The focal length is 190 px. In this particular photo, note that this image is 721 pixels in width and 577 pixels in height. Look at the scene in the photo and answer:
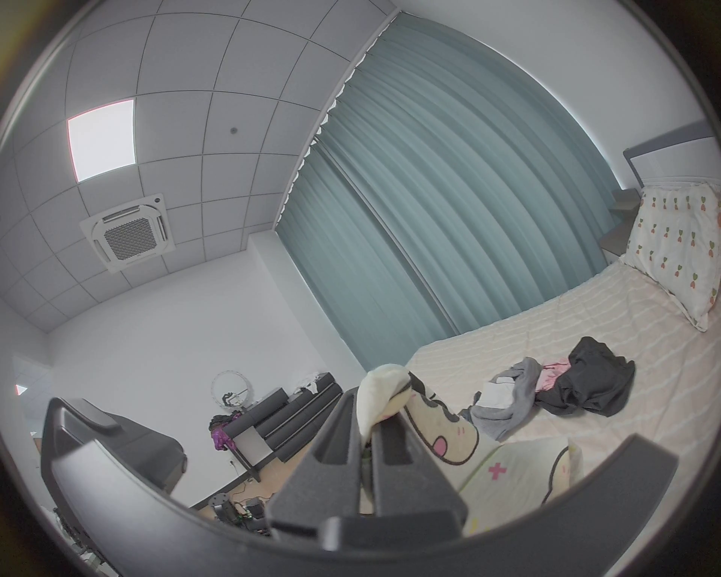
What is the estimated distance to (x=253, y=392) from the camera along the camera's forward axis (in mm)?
2147

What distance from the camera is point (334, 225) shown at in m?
2.13

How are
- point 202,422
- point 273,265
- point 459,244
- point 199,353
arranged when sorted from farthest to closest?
1. point 273,265
2. point 199,353
3. point 202,422
4. point 459,244

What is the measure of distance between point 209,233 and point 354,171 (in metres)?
2.05

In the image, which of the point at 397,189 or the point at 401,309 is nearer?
the point at 397,189

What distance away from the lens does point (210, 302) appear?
2355 millimetres

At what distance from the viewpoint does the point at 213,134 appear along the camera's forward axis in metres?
1.15

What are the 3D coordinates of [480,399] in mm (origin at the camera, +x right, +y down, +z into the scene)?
(443, 407, 582)

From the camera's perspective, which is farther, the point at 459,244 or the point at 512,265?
the point at 459,244

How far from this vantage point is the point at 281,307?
2.73 metres

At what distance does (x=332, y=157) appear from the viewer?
1817 mm

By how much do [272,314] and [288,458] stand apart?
1953 millimetres

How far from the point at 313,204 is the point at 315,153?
2.008 feet

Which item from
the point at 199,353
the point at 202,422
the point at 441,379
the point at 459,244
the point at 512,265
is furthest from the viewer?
the point at 199,353

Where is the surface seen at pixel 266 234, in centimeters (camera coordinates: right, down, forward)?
(-152.7, -86.9, 292.6)

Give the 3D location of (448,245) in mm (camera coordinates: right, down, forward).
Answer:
(696, -332, 1423)

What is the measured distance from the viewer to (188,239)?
1957mm

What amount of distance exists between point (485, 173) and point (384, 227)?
0.96 meters

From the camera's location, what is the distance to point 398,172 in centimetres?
145.7

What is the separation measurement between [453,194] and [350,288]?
1506 millimetres

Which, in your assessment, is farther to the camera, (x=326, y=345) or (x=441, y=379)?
(x=326, y=345)

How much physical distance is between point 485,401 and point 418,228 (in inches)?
52.28

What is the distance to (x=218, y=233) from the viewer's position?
2.29 meters
